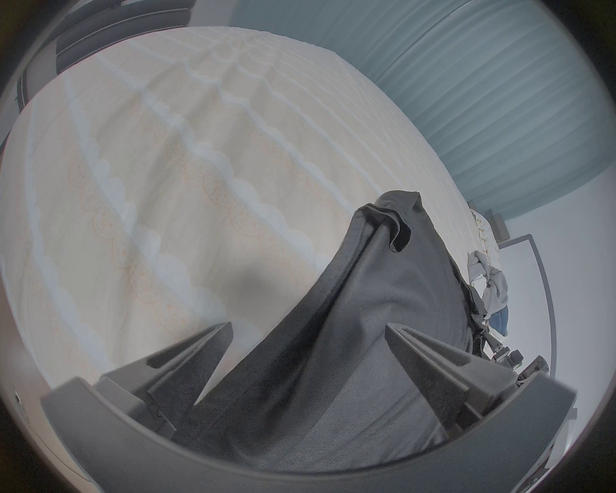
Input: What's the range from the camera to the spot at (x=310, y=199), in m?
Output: Around 0.148 m.
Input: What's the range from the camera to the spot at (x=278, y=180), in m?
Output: Around 0.136 m.
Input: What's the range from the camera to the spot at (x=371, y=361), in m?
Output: Around 0.122 m.
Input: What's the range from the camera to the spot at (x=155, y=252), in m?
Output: Around 0.076 m.
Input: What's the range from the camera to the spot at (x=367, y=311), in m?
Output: Around 0.134 m.
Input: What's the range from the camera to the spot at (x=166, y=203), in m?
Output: Around 0.086 m.
